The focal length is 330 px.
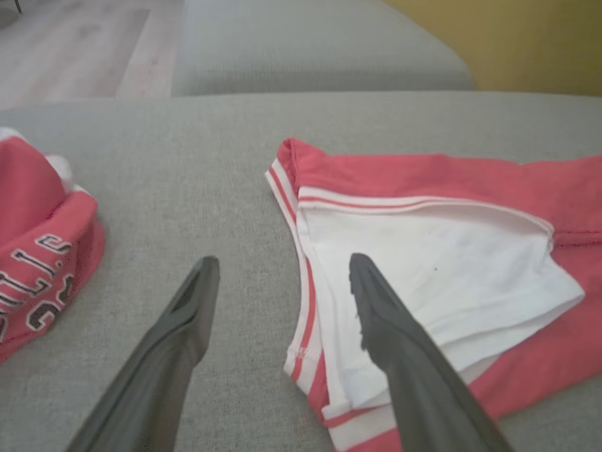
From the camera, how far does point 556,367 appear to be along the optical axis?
16.7 centimetres

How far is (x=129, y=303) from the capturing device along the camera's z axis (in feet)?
0.565

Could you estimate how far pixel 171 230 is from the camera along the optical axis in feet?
0.689

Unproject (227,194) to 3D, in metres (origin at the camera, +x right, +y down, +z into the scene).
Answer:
(-0.053, -0.023, 0.238)

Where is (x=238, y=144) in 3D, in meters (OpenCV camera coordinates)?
(-0.054, -0.070, 0.287)

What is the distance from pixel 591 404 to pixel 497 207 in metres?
0.115

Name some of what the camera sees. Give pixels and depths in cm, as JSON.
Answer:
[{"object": "yellow wall", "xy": [527, 24], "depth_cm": 57.9}]

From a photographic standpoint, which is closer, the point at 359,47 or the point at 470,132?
the point at 470,132

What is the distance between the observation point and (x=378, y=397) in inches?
5.67

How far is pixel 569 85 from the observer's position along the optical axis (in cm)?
62.2

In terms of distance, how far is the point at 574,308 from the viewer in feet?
0.628

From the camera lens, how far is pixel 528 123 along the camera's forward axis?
0.366 meters

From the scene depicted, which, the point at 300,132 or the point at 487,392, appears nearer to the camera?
the point at 487,392

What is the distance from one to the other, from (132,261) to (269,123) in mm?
187

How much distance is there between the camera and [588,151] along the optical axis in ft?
1.086

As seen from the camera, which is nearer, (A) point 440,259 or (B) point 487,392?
(B) point 487,392

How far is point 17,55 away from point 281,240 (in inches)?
70.05

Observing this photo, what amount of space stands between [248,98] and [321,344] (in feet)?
0.940
